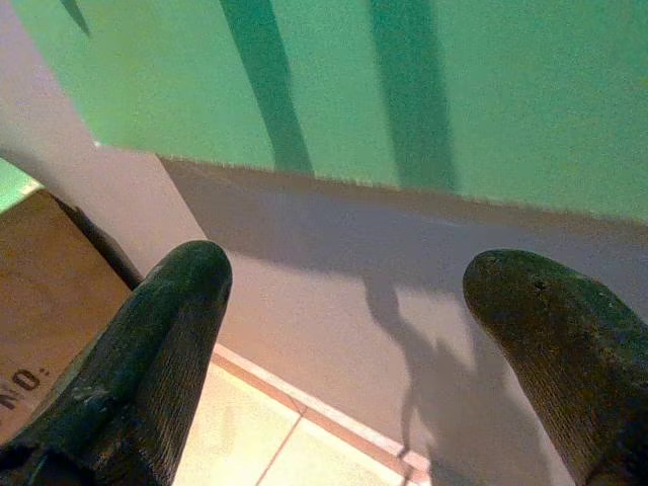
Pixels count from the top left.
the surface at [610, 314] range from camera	0.07 metres
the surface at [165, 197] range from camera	0.44 metres
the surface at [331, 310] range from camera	0.40 metres
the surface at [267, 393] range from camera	0.83 metres
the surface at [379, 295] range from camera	0.32 metres
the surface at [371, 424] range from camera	0.63 metres
